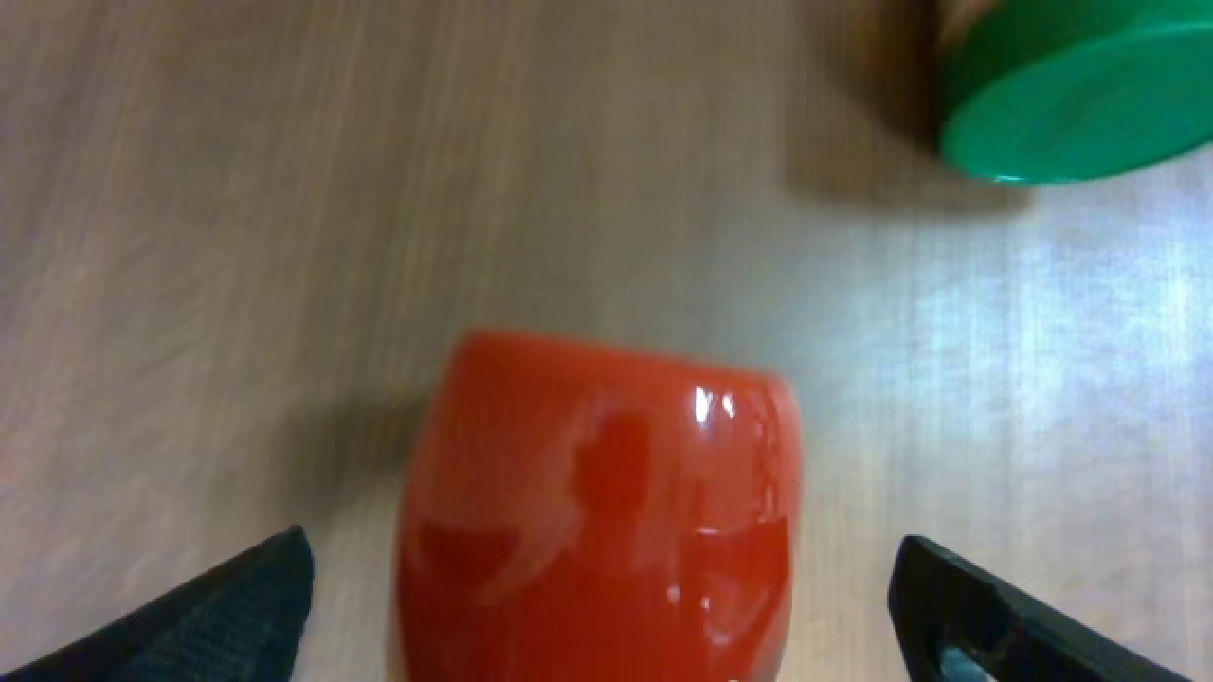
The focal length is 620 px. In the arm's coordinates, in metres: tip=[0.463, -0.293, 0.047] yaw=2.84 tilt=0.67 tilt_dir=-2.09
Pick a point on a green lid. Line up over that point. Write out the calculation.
Green lid: pixel (1075, 74)
Going straight down, the gripper lands at: (559, 531)
Gap right in the picture: about 0.111 m
Gap up in the picture: about 0.105 m
Picture right, in the arm's axes = (cos(yaw), sin(yaw)) = (cos(2.84), sin(2.84)) = (-0.955, 0.297)
Picture up, in the arm's axes = (-sin(yaw), cos(yaw)) = (-0.297, -0.955)
Move = gap right * picture right + gap up * picture up = 0.111 * (-0.955, 0.297) + 0.105 * (-0.297, -0.955) = (-0.137, -0.067) m
New position = tip + move = (0.463, -0.293) + (-0.137, -0.067) = (0.326, -0.360) m
Distance to move = sqrt((-0.137)^2 + (-0.067)^2) = 0.153 m
Lined up before the move (within 0.02 m)? 0.153 >= 0.02, so no
